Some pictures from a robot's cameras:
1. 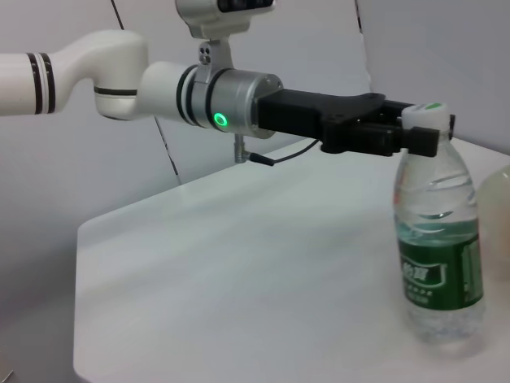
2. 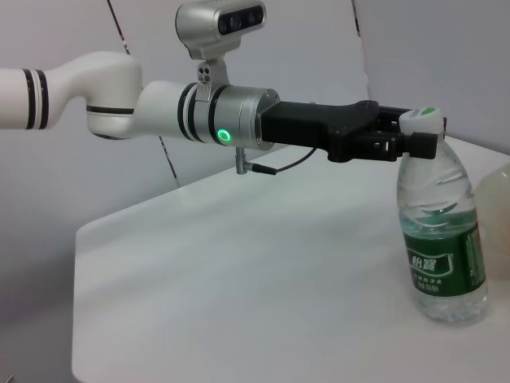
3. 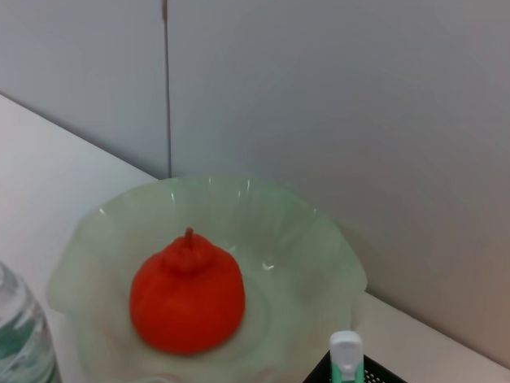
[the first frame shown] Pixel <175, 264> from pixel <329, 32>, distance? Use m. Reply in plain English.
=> Going straight from pixel <175, 264> to pixel <329, 32> covers 0.519 metres.
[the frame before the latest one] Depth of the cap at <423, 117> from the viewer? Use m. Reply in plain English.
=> Seen from the camera, the cap at <423, 117> lies at a depth of 0.369 metres.
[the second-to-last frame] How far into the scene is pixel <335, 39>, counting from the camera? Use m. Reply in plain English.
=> The depth of pixel <335, 39> is 0.906 metres.
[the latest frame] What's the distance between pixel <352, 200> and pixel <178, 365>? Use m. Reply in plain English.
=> Measured point to point, pixel <352, 200> and pixel <178, 365> are 0.182 metres apart.
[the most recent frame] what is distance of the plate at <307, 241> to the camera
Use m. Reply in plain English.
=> In camera coordinates, the plate at <307, 241> has a depth of 0.407 metres.
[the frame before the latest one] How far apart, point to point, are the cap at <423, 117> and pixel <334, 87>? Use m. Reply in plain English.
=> Pixel <334, 87> lies at a distance from the cap at <423, 117> of about 0.588 metres.
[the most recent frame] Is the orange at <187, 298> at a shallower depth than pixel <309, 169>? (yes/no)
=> Yes.
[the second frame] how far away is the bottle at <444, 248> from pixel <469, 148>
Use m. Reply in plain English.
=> The distance separating pixel <469, 148> and the bottle at <444, 248> is roughly 0.384 metres.
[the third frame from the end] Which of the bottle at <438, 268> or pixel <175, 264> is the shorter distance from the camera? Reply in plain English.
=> Depth-wise, of the bottle at <438, 268> and pixel <175, 264>, the nearer is the bottle at <438, 268>.
